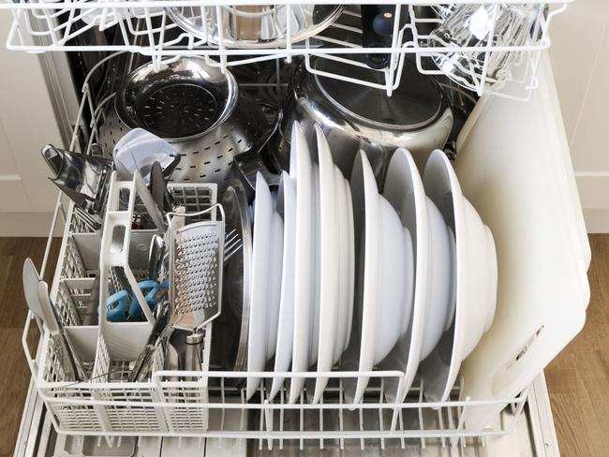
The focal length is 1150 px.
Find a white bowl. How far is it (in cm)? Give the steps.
Position in the image: (377, 276)
Edges: (358, 402), (363, 153)
Size in pixels = sqrt((363 - 358)**2 + (402 - 153)**2) = 249 px
Physical size ~ 23.9 cm
Depth = focal length * physical size / size in pixels = 1150 * 23.9 / 249 = 110.4 cm
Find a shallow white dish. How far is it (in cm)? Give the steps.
Position in the image: (303, 257)
Edges: (294, 400), (300, 127)
Size in pixels = sqrt((300 - 294)**2 + (400 - 127)**2) = 273 px
Physical size ~ 25.4 cm
Depth = focal length * physical size / size in pixels = 1150 * 25.4 / 273 = 107.0 cm
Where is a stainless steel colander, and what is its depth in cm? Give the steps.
Position in the image: (187, 117)
Edges: (116, 93), (262, 141)
Size in pixels = sqrt((262 - 116)**2 + (141 - 93)**2) = 154 px
Physical size ~ 17.0 cm
Depth = focal length * physical size / size in pixels = 1150 * 17.0 / 154 = 126.9 cm
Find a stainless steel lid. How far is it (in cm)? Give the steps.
Position in the image: (235, 287)
Edges: (230, 369), (239, 182)
Size in pixels = sqrt((239 - 230)**2 + (369 - 182)**2) = 187 px
Physical size ~ 19.5 cm
Depth = focal length * physical size / size in pixels = 1150 * 19.5 / 187 = 119.9 cm
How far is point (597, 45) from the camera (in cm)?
120.1
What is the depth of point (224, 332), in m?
1.21
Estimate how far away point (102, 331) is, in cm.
108.9
